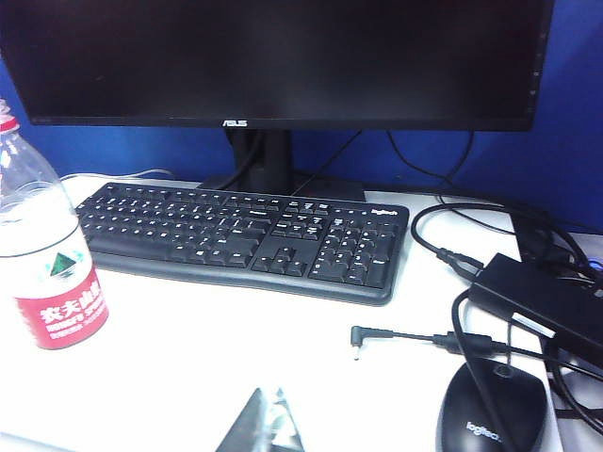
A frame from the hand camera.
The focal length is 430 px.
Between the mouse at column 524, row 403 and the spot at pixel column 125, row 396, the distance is 29.5 cm.
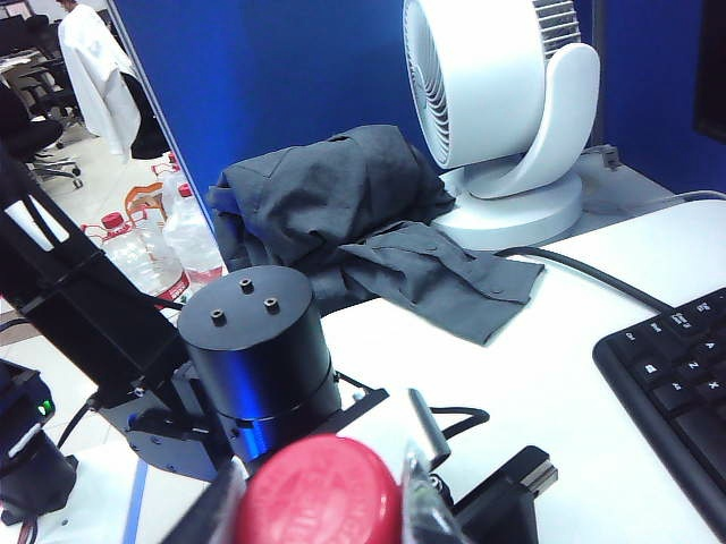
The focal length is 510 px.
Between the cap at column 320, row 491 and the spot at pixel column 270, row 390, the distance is 12.7 cm.
